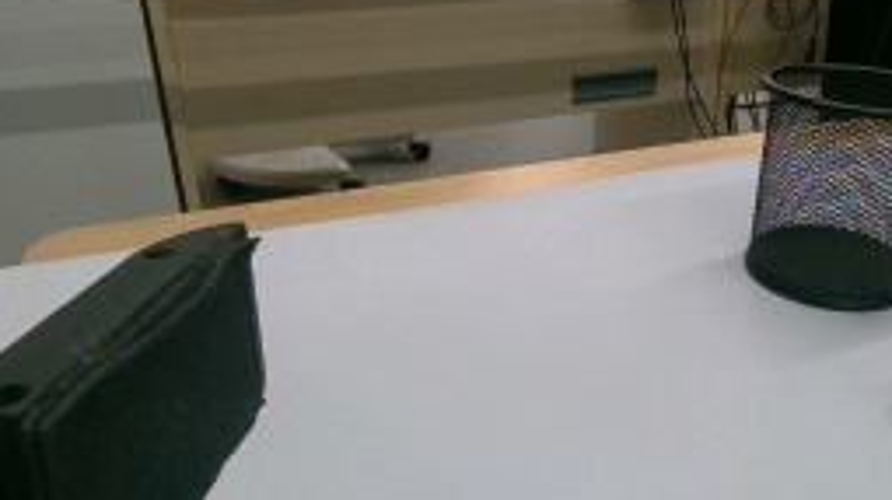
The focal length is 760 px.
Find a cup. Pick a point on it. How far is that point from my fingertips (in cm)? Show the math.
Where the fingertips would meet: at (604, 252), depth ≈ 11.4 cm
Cup: at (855, 145), depth ≈ 32.7 cm
Ahead = object depth - fingertip depth = 32.7 - 11.4 = 21.3 cm
Right of the fingertips ≈ 12.6 cm
Down from the fingertips ≈ -3.2 cm
Total distance = √(ahead² + right² + down²) = √(21.3² + 12.6² + (-3.2)²) = 25.0 cm
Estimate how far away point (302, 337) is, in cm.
33.0
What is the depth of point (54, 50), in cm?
119.8
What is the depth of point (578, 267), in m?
0.391
